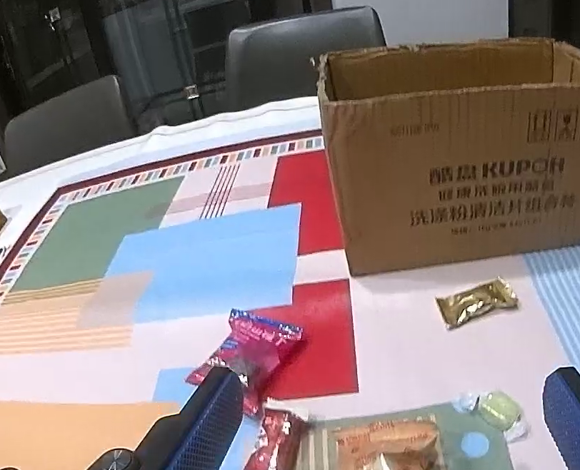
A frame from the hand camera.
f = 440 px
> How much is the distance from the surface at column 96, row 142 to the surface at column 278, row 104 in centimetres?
44.5 centimetres
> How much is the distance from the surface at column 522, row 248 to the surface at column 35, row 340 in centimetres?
48.5 centimetres
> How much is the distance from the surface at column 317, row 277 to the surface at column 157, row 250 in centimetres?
19.9 centimetres
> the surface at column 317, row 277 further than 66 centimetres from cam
no
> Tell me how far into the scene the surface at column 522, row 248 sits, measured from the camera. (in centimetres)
32.5 centimetres
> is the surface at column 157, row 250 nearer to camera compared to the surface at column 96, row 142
yes
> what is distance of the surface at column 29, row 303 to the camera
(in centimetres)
46.2 centimetres
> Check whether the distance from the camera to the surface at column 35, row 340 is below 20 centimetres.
no
